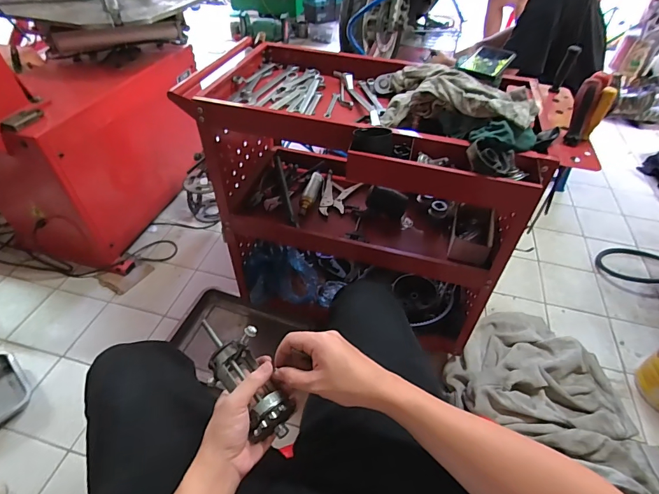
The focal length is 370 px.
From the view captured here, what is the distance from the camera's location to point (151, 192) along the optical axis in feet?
4.828

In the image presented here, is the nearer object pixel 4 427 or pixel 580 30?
pixel 4 427

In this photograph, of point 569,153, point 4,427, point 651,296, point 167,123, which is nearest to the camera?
point 569,153

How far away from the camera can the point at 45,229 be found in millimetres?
1197

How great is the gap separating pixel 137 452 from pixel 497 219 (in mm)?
822

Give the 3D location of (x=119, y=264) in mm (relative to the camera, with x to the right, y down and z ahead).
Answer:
(-704, 58, 1266)

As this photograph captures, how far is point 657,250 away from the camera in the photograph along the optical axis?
1.303 meters

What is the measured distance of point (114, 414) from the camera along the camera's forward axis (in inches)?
19.38

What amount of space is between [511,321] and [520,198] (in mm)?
571

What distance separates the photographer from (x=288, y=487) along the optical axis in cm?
42.3

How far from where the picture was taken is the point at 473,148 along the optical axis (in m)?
0.562

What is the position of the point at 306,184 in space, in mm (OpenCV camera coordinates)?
(-63, -175, 1037)

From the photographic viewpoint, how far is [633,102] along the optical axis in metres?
1.677

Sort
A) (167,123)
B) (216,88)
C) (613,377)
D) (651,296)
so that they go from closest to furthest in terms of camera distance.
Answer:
(216,88), (613,377), (651,296), (167,123)

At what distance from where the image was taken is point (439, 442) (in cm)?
37.1

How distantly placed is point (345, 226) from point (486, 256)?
0.342 m

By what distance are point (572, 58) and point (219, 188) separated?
2.507 feet

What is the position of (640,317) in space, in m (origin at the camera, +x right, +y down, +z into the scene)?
(0.960, 0.216, 1.146)

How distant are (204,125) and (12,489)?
0.885 metres

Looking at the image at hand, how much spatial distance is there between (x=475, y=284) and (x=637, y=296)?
77.7 centimetres

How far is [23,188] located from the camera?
111.6cm

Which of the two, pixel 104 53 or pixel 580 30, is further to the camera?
pixel 104 53

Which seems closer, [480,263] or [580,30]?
[480,263]
